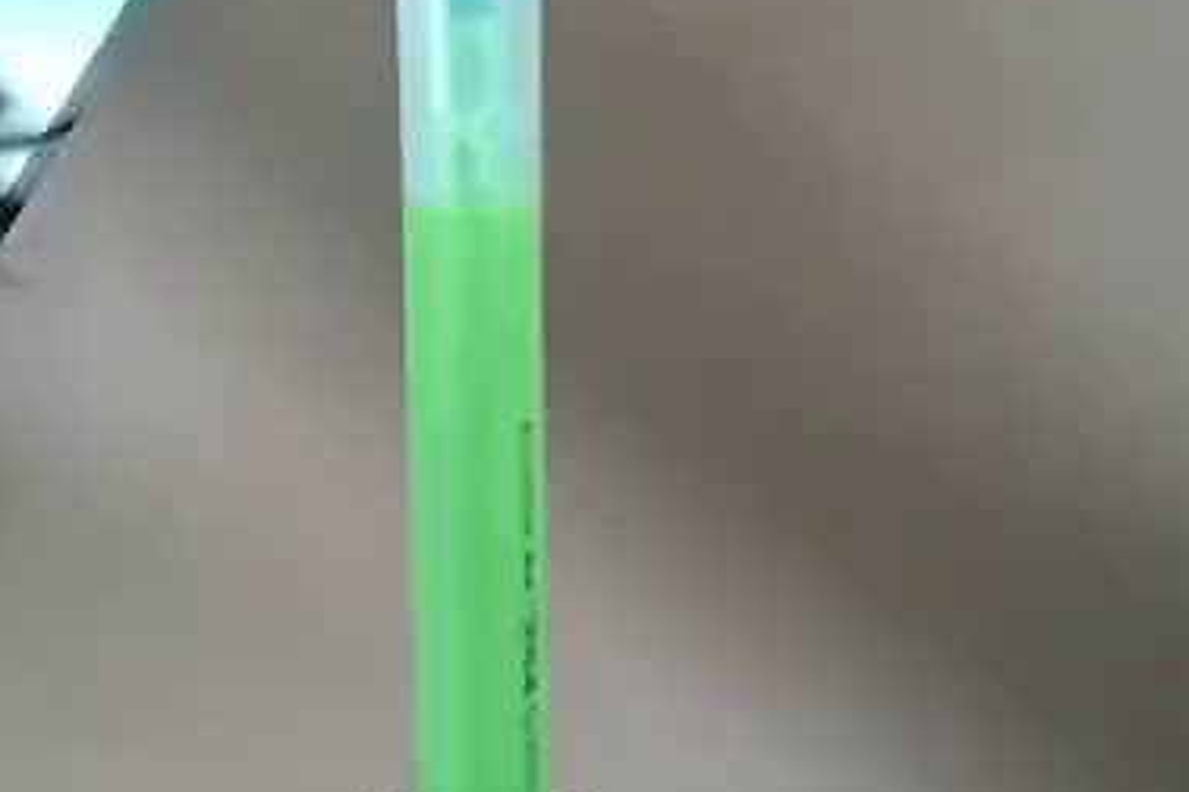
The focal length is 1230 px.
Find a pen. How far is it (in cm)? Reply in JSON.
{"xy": [476, 366], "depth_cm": 13.3}
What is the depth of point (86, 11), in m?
0.55
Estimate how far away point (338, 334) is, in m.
0.53
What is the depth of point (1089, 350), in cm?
48.0
